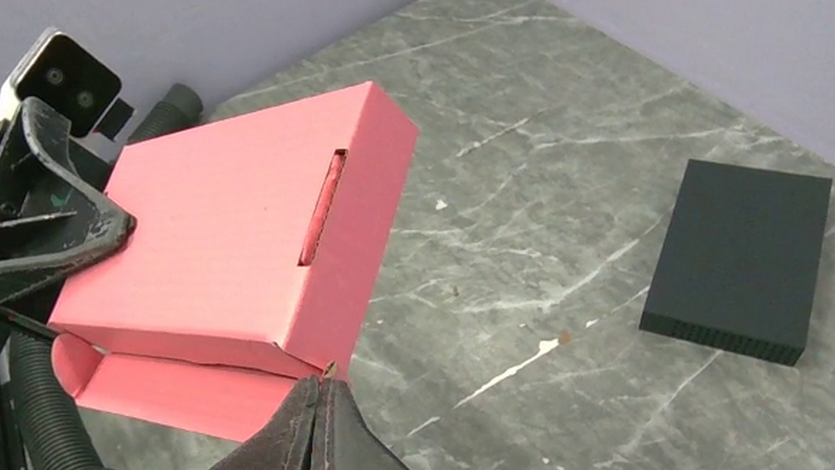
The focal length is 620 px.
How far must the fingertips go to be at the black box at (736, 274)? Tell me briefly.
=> My estimate: 40.7cm.
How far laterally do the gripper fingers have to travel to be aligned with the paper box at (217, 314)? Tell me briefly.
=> Something like 3.0cm to the left.
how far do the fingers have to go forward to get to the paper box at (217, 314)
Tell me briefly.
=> The paper box at (217, 314): 2.7cm.
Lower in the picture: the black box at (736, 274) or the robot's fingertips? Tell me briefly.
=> In the picture, the robot's fingertips appear lower than the black box at (736, 274).
